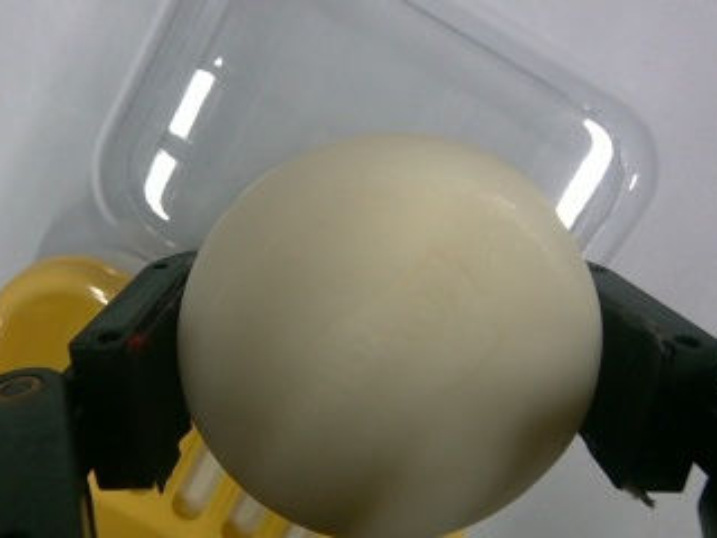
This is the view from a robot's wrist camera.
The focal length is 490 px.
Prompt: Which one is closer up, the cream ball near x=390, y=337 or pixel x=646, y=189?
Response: The cream ball near x=390, y=337.

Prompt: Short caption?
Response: Gripper holding a rounded cream object

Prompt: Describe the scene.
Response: A dark two-jaw gripper holds a smooth, rounded cream object close to the camera. Behind it, a clear plastic tray or lid and a yellow slotted item rest on a pale surface.

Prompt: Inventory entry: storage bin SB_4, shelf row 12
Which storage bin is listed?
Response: SB_4

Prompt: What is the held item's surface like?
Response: Smooth, with faint raised or pressed marks

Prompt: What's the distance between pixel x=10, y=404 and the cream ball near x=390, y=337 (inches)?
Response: 2.0 in.

